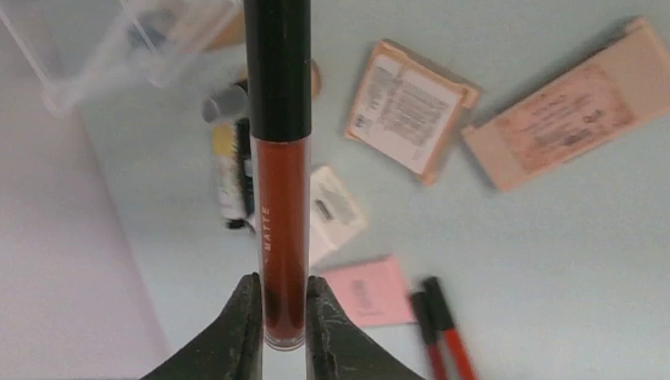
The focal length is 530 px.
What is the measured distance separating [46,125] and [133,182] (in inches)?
4.32

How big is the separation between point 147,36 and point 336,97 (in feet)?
0.66

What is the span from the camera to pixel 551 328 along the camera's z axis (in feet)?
1.14

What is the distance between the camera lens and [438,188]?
14.02 inches

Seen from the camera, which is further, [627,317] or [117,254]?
[117,254]

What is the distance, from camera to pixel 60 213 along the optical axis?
54.7cm

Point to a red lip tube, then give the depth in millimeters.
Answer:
(277,188), 119 millimeters

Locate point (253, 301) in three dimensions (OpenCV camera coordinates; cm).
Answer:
(-1.9, 2.5, 11.6)

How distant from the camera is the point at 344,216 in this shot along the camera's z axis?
38.4cm

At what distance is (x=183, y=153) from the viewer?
1.606 feet

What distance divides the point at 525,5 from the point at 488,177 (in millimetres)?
100

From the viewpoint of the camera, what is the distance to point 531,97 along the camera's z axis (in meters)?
0.29

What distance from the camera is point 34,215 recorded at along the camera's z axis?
1.723ft

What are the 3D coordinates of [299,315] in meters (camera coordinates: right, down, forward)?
(-0.010, 0.035, 0.142)

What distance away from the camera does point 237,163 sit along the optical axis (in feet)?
1.42

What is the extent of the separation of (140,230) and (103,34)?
213 millimetres

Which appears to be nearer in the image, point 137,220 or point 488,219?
point 488,219

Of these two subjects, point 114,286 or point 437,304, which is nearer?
point 437,304
